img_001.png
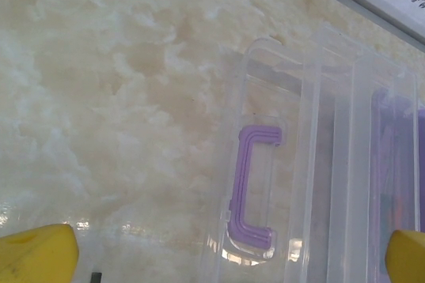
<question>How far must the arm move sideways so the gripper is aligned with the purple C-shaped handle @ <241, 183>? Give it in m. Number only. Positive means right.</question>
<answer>0.010</answer>
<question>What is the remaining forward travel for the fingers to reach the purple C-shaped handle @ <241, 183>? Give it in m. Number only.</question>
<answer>0.203</answer>
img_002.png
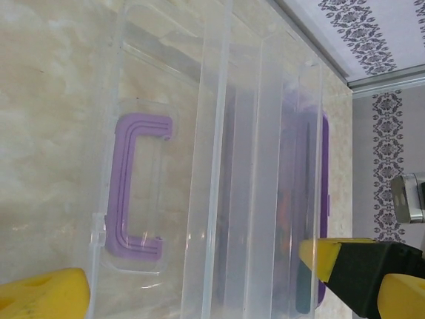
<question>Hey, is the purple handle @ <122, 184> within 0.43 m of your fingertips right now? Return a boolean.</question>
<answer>true</answer>
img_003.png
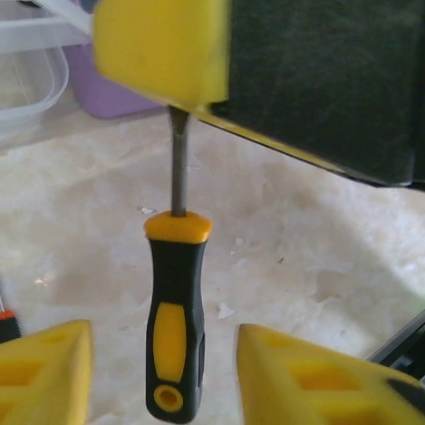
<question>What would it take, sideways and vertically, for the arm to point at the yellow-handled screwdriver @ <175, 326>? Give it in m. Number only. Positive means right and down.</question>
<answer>(0.002, -0.005)</answer>
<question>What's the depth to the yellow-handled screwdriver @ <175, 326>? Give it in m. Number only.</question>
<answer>0.092</answer>
